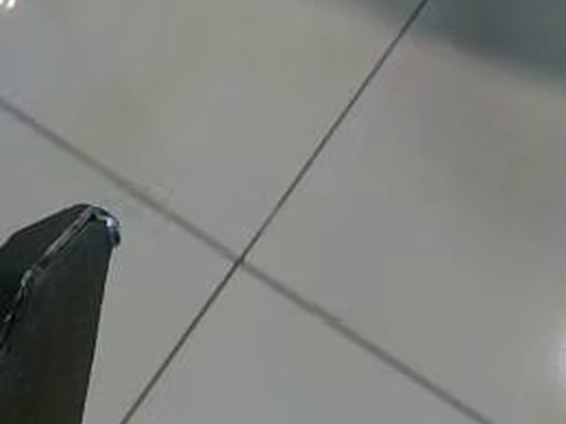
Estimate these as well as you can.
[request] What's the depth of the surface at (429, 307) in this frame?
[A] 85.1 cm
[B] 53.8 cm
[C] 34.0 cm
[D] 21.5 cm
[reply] A
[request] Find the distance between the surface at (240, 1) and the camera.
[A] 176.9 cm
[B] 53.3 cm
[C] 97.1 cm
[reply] C
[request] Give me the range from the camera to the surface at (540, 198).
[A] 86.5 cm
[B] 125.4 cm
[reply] A
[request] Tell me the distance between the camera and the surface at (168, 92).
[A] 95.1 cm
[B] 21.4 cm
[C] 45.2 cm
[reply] A
